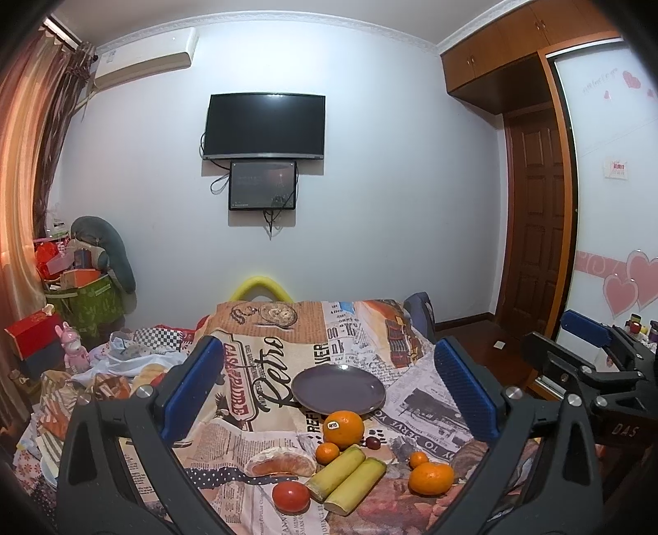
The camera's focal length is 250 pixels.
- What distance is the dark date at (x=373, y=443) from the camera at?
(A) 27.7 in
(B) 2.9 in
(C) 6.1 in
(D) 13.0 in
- (D) 13.0 in
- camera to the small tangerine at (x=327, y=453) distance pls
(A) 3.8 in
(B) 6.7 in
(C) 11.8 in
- (C) 11.8 in
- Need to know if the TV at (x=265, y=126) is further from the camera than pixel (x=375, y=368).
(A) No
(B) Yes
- (B) Yes
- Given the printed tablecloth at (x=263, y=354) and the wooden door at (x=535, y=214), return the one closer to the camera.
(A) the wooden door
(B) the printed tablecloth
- (B) the printed tablecloth
